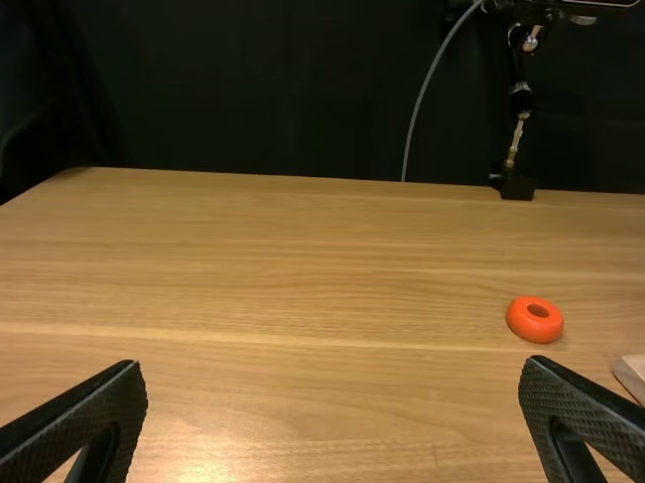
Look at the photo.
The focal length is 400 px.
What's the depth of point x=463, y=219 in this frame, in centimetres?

50.9 centimetres.

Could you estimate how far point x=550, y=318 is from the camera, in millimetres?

317 millimetres.

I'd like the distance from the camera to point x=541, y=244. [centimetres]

46.4 centimetres.

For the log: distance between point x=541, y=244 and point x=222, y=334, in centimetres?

37.7 centimetres.

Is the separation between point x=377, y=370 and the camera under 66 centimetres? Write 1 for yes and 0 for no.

1

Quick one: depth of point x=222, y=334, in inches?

12.2 inches.

